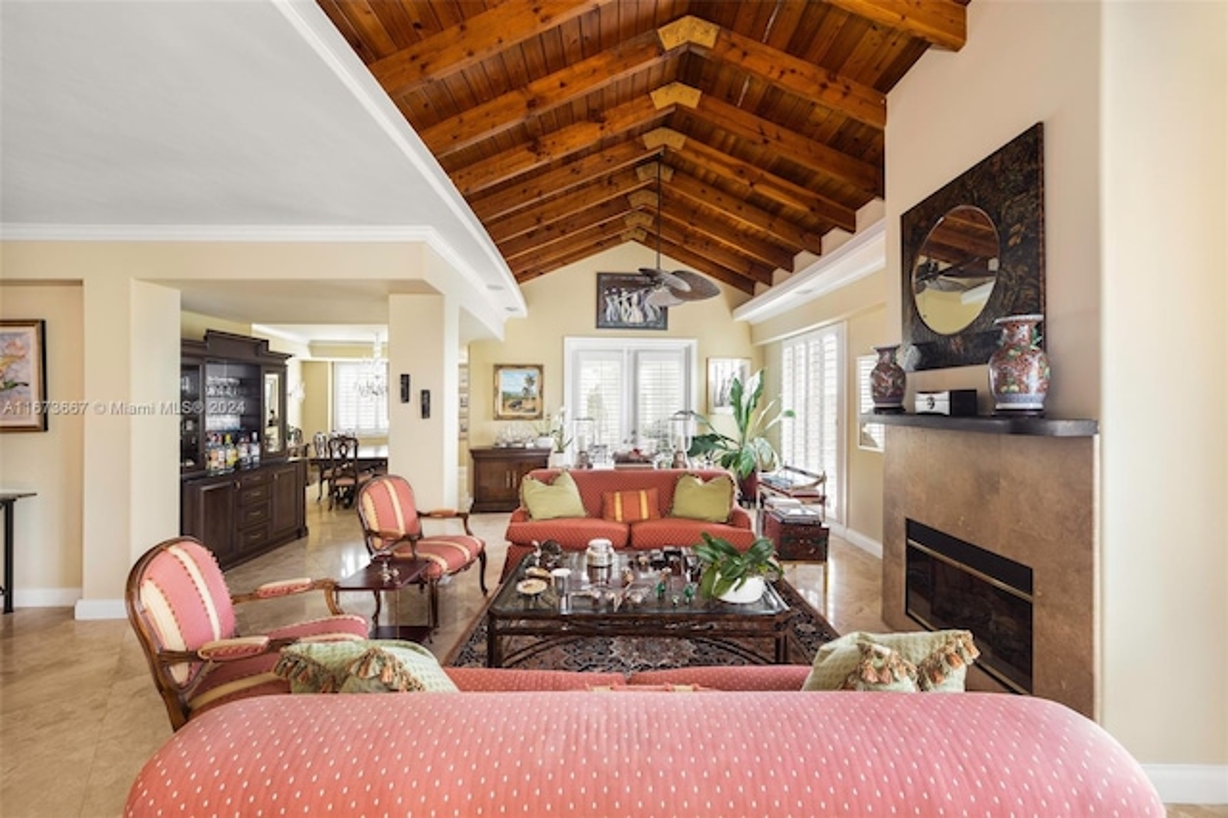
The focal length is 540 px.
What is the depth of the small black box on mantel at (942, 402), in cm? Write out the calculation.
Endpoints: (914, 402), (978, 402)
Real size ≈ 31.2 cm
Size in the image = 978 - 914 = 64 px
Distance = focal length * real size / size in the image = 540 * 31.2 / 64 = 263.2 cm
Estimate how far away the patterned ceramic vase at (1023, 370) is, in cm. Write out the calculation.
Endpoints: (1019, 314), (1018, 413)
Real size ≈ 39.4 cm
Size in the image = sqrt((1019 - 1018)^2 + (413 - 314)^2) = 99 px
Distance = focal length * real size / size in the image = 540 * 39.4 / 99 = 214.9 cm
